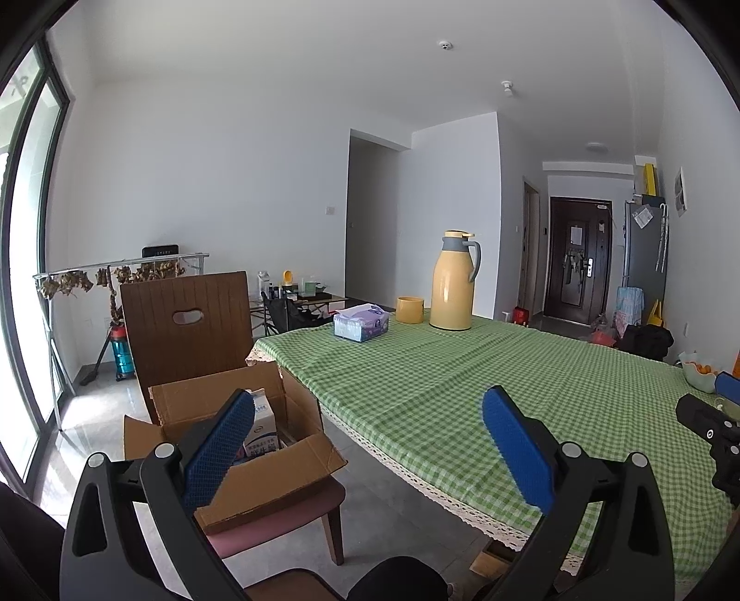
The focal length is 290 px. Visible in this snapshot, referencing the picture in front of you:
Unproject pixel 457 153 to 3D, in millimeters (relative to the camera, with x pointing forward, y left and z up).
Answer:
(3038, -1123, 1943)

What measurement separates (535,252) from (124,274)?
4.955 m

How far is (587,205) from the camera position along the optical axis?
11.637 feet

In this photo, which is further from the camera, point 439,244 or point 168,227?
point 439,244

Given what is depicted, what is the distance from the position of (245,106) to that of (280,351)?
2715mm

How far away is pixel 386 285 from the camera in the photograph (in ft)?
13.994

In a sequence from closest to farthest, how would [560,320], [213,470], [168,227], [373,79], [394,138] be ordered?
1. [213,470]
2. [168,227]
3. [373,79]
4. [394,138]
5. [560,320]

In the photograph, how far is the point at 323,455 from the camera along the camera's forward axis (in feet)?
1.515

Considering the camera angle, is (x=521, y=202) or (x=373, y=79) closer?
(x=373, y=79)

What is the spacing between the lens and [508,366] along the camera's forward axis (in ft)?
1.953

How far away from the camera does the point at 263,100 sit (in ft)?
7.098

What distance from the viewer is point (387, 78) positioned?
7.132ft

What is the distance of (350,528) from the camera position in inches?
33.31

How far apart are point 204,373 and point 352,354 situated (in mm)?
444

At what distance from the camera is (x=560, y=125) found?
2.339m

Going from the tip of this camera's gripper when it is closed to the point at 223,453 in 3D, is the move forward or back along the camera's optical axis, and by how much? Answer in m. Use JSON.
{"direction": "back", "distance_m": 0.046}

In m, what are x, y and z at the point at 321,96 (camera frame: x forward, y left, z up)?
(2.548, 0.515, 2.432)

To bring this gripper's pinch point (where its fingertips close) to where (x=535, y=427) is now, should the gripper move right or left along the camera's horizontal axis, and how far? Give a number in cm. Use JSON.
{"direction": "right", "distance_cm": 6.0}

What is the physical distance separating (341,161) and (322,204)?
58.5 centimetres

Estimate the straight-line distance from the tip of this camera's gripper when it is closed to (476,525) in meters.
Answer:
0.282

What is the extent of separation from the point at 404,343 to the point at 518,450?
26.56 inches

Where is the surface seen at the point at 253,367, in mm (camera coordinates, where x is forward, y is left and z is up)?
(595, 254, -130)

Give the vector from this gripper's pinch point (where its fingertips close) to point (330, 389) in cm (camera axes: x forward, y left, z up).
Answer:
(36.0, 6.4, -10.7)

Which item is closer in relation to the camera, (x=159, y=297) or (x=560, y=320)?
(x=159, y=297)

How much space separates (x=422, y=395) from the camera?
47.3 cm

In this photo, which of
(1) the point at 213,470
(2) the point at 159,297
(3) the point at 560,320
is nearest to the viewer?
(1) the point at 213,470

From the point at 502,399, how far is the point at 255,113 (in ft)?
10.125
